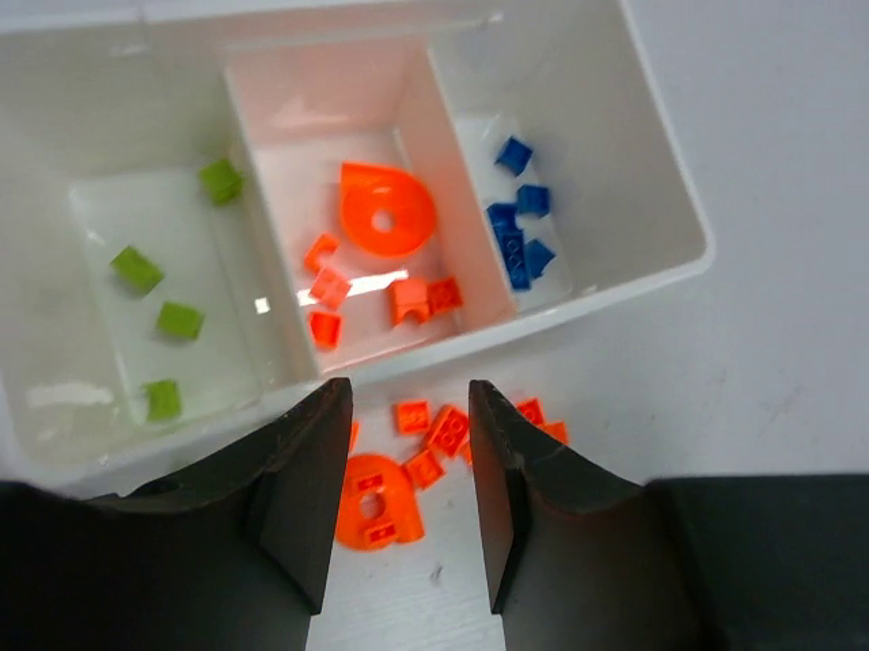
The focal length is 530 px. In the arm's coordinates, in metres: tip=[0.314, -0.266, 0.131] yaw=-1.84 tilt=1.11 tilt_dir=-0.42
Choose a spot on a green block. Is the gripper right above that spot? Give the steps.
Green block: at (133, 267)
Where the gripper would land: (354, 413)
Offset right in the image ≈ -0.102 m
Offset up in the image ≈ 0.061 m
Image right, in the arm's axes = (cos(yaw), sin(yaw)) = (cos(-1.84), sin(-1.84)) = (-0.266, -0.964)
Image up, in the arm's axes = (-sin(yaw), cos(yaw)) = (0.964, -0.266)
Move = offset right × image right + offset up × image up = -0.102 × (-0.266, -0.964) + 0.061 × (0.964, -0.266) = (0.086, 0.082) m
Target = tip + move = (0.314, -0.266) + (0.086, 0.082) = (0.400, -0.184) m
Distance to move = √(0.086² + 0.082²) = 0.119 m
Lined up (within 0.02 m)? 0.119 ≥ 0.02, so no
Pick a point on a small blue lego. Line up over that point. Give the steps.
Small blue lego: at (513, 156)
Where the gripper would land: (354, 413)
Offset right in the image ≈ 0.086 m
Offset up in the image ≈ 0.147 m
Image right, in the arm's axes = (cos(yaw), sin(yaw)) = (cos(-1.84), sin(-1.84)) = (-0.266, -0.964)
Image up, in the arm's axes = (-sin(yaw), cos(yaw)) = (0.964, -0.266)
Move = offset right × image right + offset up × image up = 0.086 × (-0.266, -0.964) + 0.147 × (0.964, -0.266) = (0.119, -0.122) m
Target = tip + move = (0.314, -0.266) + (0.119, -0.122) = (0.433, -0.388) m
Distance to move = √(0.119² + (-0.122)²) = 0.170 m
Lined up already (within 0.02 m)? 0.170 ≥ 0.02, so no
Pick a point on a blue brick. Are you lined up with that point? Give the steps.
Blue brick: at (511, 240)
Where the gripper would land: (354, 413)
Offset right in the image ≈ 0.077 m
Offset up in the image ≈ 0.091 m
Image right, in the arm's axes = (cos(yaw), sin(yaw)) = (cos(-1.84), sin(-1.84)) = (-0.266, -0.964)
Image up, in the arm's axes = (-sin(yaw), cos(yaw)) = (0.964, -0.266)
Move = offset right × image right + offset up × image up = 0.077 × (-0.266, -0.964) + 0.091 × (0.964, -0.266) = (0.067, -0.098) m
Target = tip + move = (0.314, -0.266) + (0.067, -0.098) = (0.381, -0.364) m
Distance to move = √(0.067² + (-0.098)²) = 0.119 m
Lined up (within 0.02 m)? 0.119 ≥ 0.02, so no
